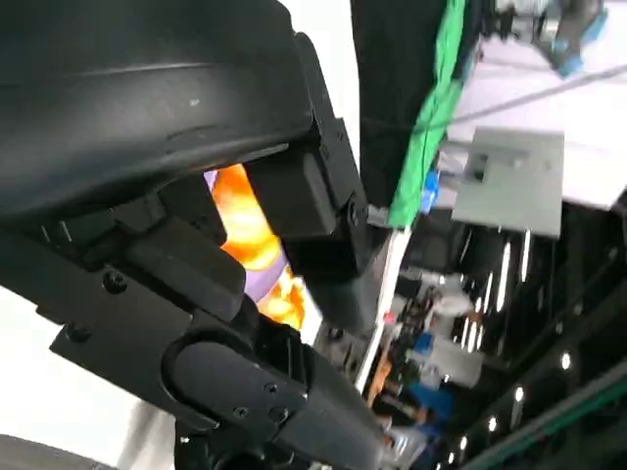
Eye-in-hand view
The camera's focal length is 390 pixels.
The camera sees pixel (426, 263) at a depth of 2.53 metres.
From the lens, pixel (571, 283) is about 3.62 metres away.
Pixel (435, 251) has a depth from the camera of 2.44 metres.
